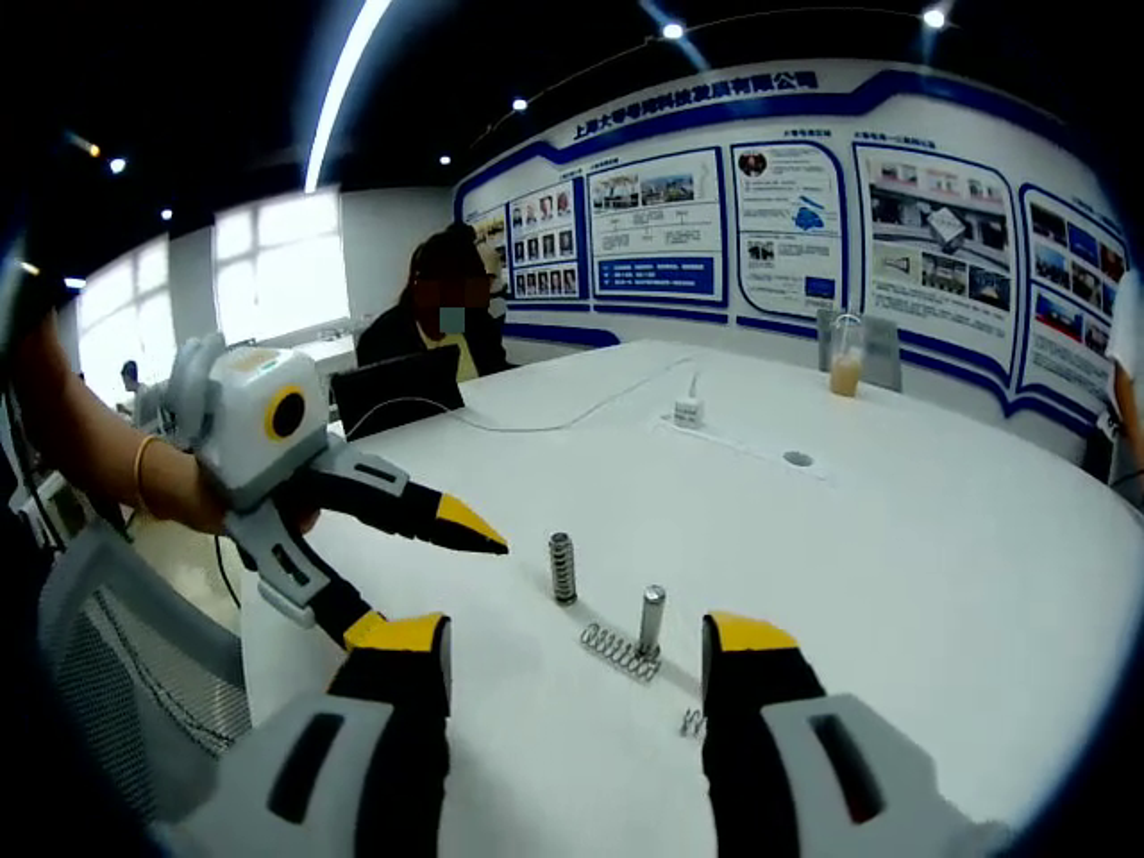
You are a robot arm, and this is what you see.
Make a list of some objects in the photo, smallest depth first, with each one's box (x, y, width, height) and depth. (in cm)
1. metal spring: [679, 710, 27, 28], 15.7 cm
2. metal pin: [638, 585, 29, 69], 18.1 cm
3. metal spring: [579, 622, 82, 61], 21.2 cm
4. metal spring: [549, 533, 28, 71], 22.7 cm
5. white power adapter: [674, 372, 30, 57], 50.9 cm
6. black laptop: [331, 345, 134, 95], 56.6 cm
7. gray mesh chair: [817, 309, 86, 82], 121.5 cm
8. wall poster: [731, 143, 114, 175], 152.8 cm
9. wall poster: [588, 148, 138, 156], 225.4 cm
10. wall poster: [509, 181, 74, 119], 316.7 cm
11. wall poster: [467, 206, 41, 84], 364.1 cm

